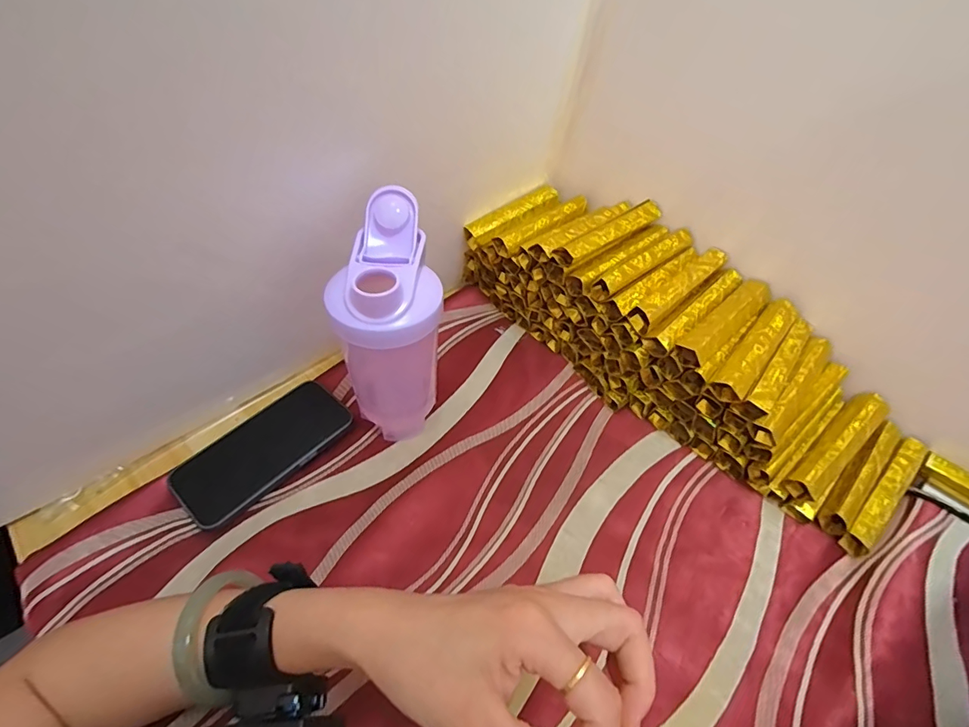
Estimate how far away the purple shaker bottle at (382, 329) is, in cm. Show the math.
Opposite edges: (369, 199), (431, 412)
Actual size ~ 19.2 cm
Size in pixels = sqrt((431 - 369)**2 + (412 - 199)**2) = 222 px
Focal length ~ 460 px
Distance from the camera = focal length * actual size / size in pixels = 460 * 19.2 / 222 = 39.8 cm
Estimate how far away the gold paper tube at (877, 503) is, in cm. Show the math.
Opposite edges: (921, 442), (850, 554)
Actual size ~ 11.6 cm
Size in pixels = sqrt((921 - 850)**2 + (554 - 442)**2) = 133 px
Distance from the camera = focal length * actual size / size in pixels = 460 * 11.6 / 133 = 40.1 cm
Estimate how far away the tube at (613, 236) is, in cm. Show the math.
Opposite edges: (559, 263), (657, 205)
Actual size ~ 11.5 cm
Size in pixels = sqrt((657 - 559)**2 + (263 - 205)**2) = 114 px
Distance from the camera = focal length * actual size / size in pixels = 460 * 11.5 / 114 = 46.4 cm
